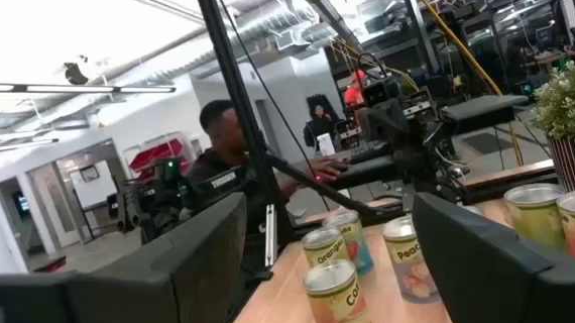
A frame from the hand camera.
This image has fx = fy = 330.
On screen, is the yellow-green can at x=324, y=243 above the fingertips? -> no
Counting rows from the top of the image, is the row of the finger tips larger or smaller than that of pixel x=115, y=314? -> smaller
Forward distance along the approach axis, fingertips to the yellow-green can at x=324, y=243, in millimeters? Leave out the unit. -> 317
